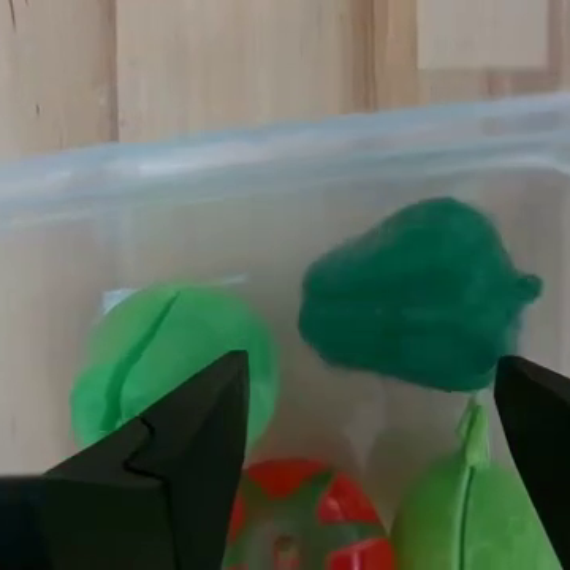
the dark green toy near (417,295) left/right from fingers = right by 1 centimeter
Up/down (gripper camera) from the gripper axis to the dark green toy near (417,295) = up
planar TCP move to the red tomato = left by 1 centimeter, down by 3 centimeters
